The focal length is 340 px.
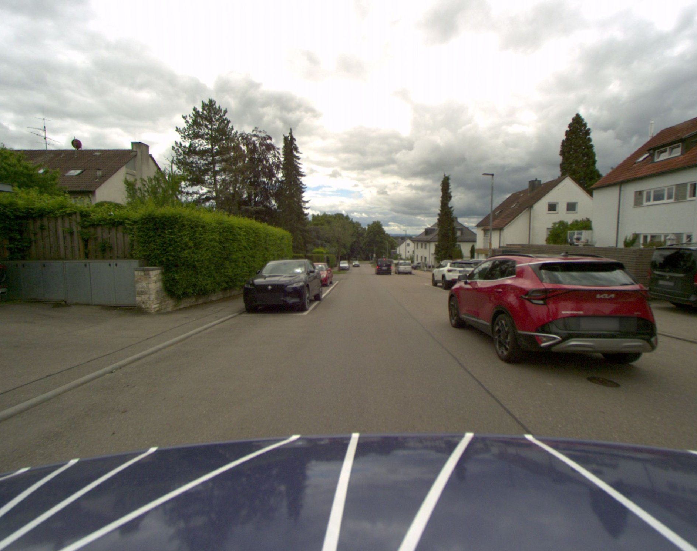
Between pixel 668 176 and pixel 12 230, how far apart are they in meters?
29.9

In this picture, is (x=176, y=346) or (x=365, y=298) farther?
(x=365, y=298)

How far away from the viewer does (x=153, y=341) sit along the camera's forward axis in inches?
280

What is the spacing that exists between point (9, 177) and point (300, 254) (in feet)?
79.7

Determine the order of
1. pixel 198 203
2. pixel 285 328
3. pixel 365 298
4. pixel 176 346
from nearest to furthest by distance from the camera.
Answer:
pixel 176 346 < pixel 285 328 < pixel 365 298 < pixel 198 203

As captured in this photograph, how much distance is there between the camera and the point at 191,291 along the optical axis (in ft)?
34.9

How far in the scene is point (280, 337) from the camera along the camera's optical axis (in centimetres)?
763

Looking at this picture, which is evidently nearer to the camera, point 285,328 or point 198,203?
point 285,328

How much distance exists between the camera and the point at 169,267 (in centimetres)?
946

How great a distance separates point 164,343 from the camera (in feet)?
22.9

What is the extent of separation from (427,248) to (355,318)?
62076mm

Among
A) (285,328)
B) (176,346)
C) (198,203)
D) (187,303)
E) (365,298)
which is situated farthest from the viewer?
(198,203)

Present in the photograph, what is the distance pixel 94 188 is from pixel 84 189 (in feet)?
2.24

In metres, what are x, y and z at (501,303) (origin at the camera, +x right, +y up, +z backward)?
(2.32, -0.41, -5.04)

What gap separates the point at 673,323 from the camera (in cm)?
306

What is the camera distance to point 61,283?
30.4 ft

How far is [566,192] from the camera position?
33521 millimetres

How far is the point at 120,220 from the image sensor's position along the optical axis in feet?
32.1

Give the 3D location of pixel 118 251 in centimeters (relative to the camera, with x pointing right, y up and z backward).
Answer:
(-667, 71, -996)

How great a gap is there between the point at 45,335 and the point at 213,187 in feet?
106

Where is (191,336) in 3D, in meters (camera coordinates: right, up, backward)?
(-3.50, -1.34, -7.66)

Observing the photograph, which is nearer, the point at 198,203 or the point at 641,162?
the point at 641,162

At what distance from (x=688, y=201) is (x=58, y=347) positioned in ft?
89.0
